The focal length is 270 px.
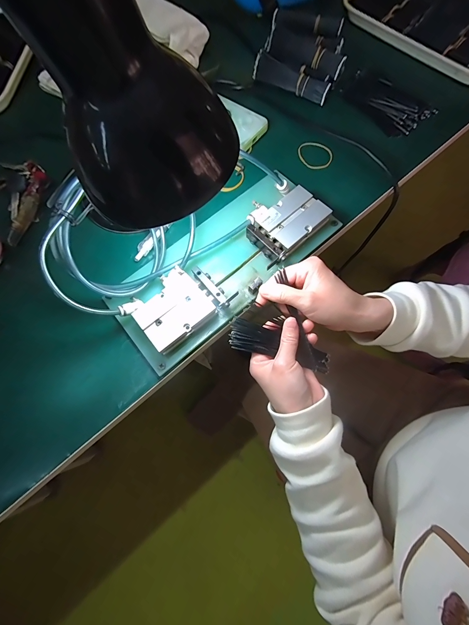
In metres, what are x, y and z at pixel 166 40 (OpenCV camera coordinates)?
(-0.103, -0.413, 0.406)

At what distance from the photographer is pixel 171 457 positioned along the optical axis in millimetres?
868

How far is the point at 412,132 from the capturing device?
1.232ft

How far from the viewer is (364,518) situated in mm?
262

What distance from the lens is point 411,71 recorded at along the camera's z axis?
0.45m

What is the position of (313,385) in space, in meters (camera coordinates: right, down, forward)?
(0.084, 0.078, 0.286)

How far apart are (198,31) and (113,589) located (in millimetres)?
1720

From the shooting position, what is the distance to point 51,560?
1.02 m

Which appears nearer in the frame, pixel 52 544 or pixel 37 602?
pixel 37 602

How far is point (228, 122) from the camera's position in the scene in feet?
0.57

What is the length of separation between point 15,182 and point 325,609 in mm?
613

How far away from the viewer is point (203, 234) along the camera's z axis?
12.75 inches

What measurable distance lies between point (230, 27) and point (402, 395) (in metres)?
0.74

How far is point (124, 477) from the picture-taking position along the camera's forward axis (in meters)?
0.81

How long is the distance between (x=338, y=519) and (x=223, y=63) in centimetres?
65.8

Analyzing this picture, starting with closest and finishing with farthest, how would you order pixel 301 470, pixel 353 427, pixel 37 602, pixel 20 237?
pixel 301 470 < pixel 20 237 < pixel 353 427 < pixel 37 602

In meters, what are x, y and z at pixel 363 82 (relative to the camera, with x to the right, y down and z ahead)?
(0.192, -0.344, 0.399)

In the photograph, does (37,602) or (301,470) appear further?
(37,602)

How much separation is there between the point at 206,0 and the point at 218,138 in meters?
0.56

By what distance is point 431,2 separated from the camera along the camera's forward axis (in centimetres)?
43.0

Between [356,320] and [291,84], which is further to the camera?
[291,84]

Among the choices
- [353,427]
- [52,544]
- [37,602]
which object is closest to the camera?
[353,427]

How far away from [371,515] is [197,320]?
26.7cm
